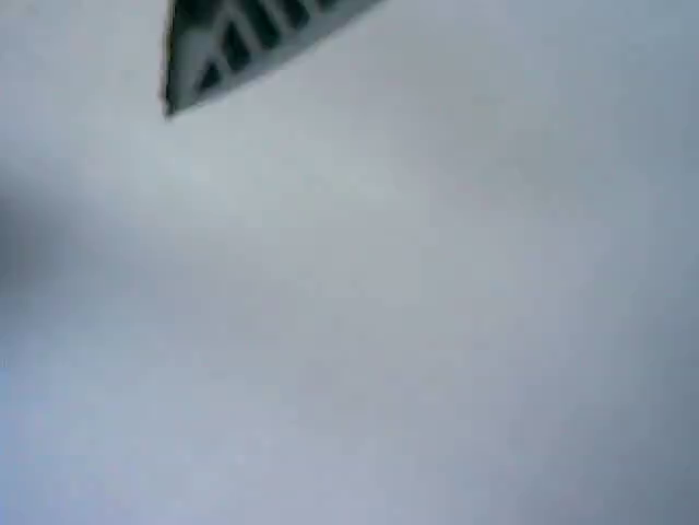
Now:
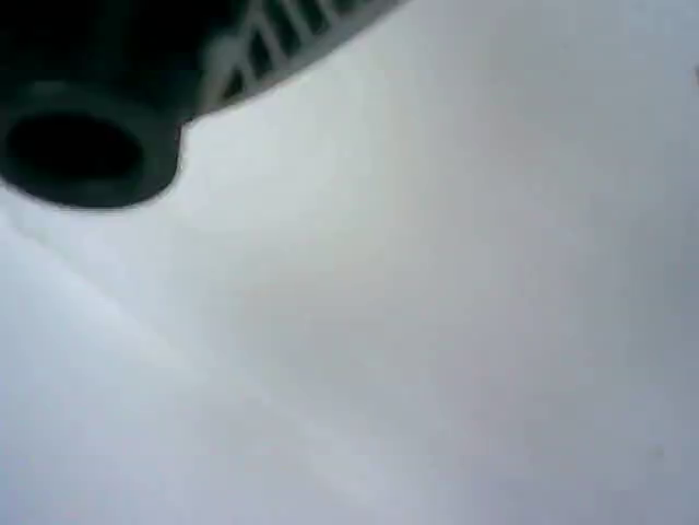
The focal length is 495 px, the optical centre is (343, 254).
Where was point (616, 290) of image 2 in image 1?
out of view
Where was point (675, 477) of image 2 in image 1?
out of view
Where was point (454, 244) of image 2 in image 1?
out of view
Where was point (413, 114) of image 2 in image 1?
out of view
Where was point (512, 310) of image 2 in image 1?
out of view
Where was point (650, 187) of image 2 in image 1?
out of view
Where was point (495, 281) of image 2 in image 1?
out of view
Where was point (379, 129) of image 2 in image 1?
out of view
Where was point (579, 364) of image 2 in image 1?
out of view
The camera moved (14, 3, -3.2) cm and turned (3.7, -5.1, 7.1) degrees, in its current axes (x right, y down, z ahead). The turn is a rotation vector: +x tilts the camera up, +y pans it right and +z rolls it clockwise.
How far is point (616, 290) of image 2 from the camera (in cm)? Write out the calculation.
In image 1: out of view, so can't triangulate
Depth by eye ≈ 20.2 cm
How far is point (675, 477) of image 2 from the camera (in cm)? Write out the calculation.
In image 1: out of view, so can't triangulate
Depth by eye ≈ 24.2 cm
